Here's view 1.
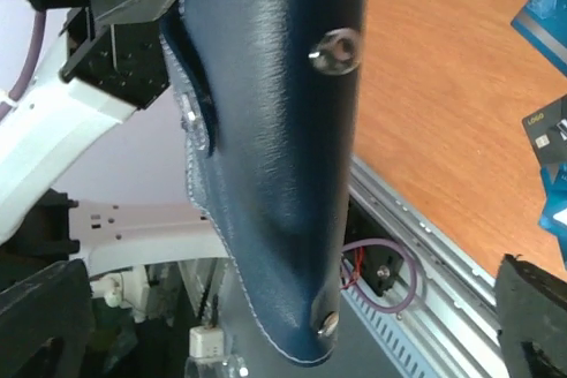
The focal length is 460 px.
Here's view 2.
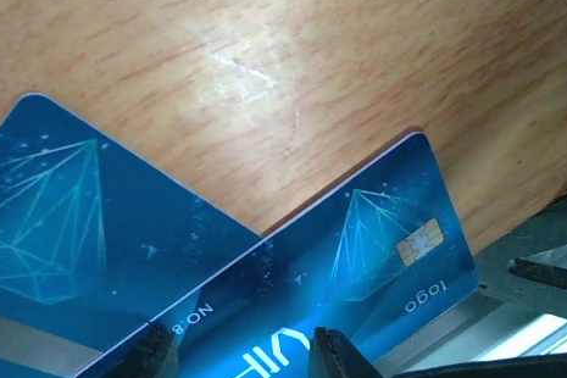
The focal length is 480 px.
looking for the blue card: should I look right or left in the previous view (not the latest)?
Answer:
Right
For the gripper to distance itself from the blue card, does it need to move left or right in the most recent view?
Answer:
Right
